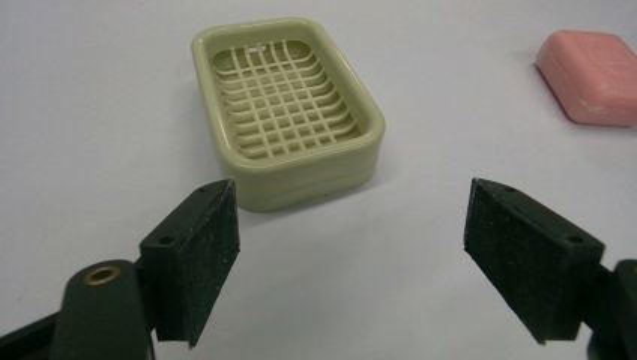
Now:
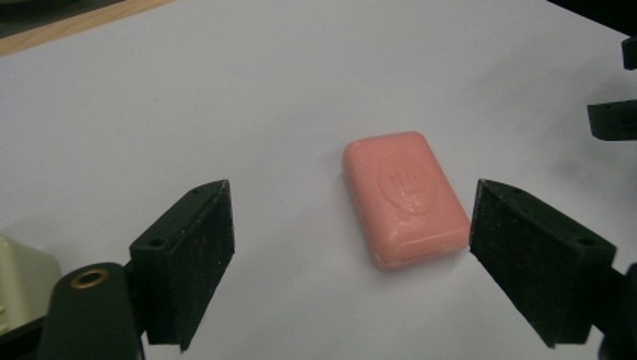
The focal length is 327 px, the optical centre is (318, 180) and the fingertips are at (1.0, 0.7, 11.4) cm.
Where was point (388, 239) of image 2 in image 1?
[598, 88]
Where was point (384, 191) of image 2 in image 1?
[593, 60]
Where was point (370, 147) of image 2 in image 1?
[576, 35]
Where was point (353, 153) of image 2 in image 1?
[561, 37]
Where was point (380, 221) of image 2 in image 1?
[590, 78]
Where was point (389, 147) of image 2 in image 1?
[592, 38]
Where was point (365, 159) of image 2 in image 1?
[573, 41]
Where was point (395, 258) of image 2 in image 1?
[602, 103]
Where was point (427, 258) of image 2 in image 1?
[625, 113]
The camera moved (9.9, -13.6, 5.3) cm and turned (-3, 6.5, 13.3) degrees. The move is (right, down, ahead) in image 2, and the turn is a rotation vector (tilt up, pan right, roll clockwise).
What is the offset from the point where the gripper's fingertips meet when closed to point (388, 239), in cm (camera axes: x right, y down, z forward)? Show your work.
Match in image 1: (598, 88)
Lens distortion: small
Without the rotation = (598, 88) rotated by (3, -6.5, -13.3) degrees = (516, 23)
Disparity in y = 23 - 239 = -216 px
Pixels from centre = 23 - 180 = -157 px
Depth = (focal length × move down - pixels from centre × move ahead) / disparity = (327 × (-13.6) - (-157) × 5.3) / (-216) = (-4447.2 - (-832.1)) / (-216) = -3615.1 / (-216) = 16.7 cm
Right of the camera = (x - centre x) × depth / focal length = (388 - 318) × 16.7 / 327 = 3.6 cm
Down from the camera = (y - centre y) × depth / focal length = (239 - 180) × 16.7 / 327 = 3.0 cm
From the fingertips = (right, down, depth) - fingertips = (3.6, 3.0, 16.7) - (1.0, 0.7, 11.4) = (2.6, 2.3, 5.3) cm
If I closed now, would that point be between the fingertips? no
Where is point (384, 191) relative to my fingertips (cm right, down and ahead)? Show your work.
Match in image 1: (593, 60)
Lens distortion: small
Without the rotation = (593, 60) rotated by (3, -6.5, -13.3) degrees = (507, -3)
Disparity in y = -3 - 191 = -194 px
Pixels from centre = -3 - 180 = -183 px
Depth = (focal length × move down - pixels from centre × move ahead) / disparity = (327 × (-13.6) - (-183) × 5.3) / (-194) = (-4447.2 - (-969.9)) / (-194) = -3477.3 / (-194) = 17.9 cm
Right of the camera = (x - centre x) × depth / focal length = (384 - 318) × 17.9 / 327 = 3.6 cm
Down from the camera = (y - centre y) × depth / focal length = (191 - 180) × 17.9 / 327 = 0.6 cm
From the fingertips = (right, down, depth) - fingertips = (3.6, 0.6, 17.9) - (1.0, 0.7, 11.4) = (2.6, -0.1, 6.5) cm
If I closed now, would that point be between the fingertips? no
